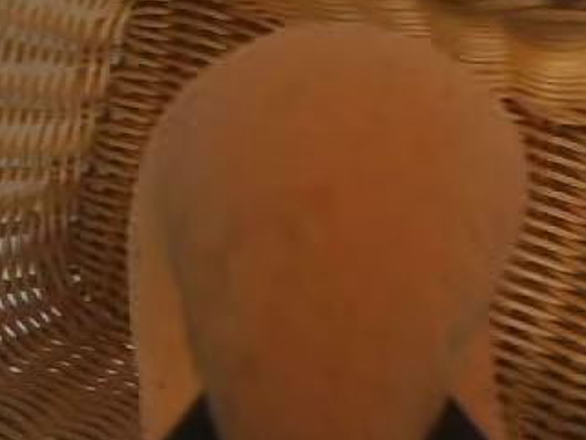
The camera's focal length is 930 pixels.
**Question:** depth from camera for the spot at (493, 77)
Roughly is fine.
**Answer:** 27 centimeters

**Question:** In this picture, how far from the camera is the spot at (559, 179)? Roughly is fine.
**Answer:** 29 centimeters

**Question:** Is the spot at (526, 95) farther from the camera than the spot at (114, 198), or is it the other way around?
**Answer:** the spot at (114, 198)

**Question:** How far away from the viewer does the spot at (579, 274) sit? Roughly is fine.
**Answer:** 29 centimeters

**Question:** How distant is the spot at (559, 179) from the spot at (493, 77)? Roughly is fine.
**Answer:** 4 centimeters

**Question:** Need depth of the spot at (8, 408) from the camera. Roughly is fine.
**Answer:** 30 centimeters

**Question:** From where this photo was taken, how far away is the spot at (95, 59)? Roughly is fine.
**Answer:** 33 centimeters

